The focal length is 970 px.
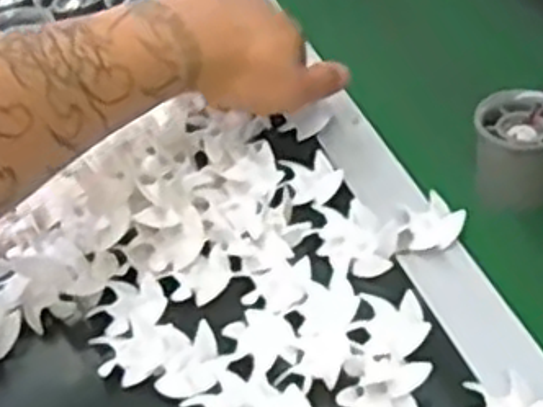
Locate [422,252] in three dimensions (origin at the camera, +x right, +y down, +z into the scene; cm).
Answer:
(8.7, 2.8, 55.2)

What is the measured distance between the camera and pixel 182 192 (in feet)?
1.887

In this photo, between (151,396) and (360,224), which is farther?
(360,224)

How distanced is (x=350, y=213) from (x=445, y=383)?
0.133 metres

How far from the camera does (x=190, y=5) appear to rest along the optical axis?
0.585 meters

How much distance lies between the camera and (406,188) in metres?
0.610

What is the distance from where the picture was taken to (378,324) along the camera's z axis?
1.679 ft

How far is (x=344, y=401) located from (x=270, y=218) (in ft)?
0.442

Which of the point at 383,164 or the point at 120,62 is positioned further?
the point at 383,164

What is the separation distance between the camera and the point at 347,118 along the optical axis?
2.183 feet

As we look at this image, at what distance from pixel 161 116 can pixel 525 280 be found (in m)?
0.346

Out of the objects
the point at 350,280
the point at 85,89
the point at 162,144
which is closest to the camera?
the point at 85,89

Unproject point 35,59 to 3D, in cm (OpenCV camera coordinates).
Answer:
(-11.1, -6.8, 46.6)

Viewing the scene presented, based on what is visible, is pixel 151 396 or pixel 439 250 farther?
pixel 439 250

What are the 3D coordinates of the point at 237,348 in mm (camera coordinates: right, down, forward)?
(-18, 77, 514)

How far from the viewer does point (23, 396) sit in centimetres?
52.9

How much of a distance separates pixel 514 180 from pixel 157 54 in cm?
23.0

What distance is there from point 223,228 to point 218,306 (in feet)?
0.170

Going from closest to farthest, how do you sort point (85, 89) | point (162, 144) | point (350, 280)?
1. point (85, 89)
2. point (350, 280)
3. point (162, 144)

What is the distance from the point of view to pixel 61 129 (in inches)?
18.62

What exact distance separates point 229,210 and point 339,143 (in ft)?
0.386

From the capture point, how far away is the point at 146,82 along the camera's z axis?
51.8cm

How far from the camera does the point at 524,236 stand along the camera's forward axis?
2.667 ft
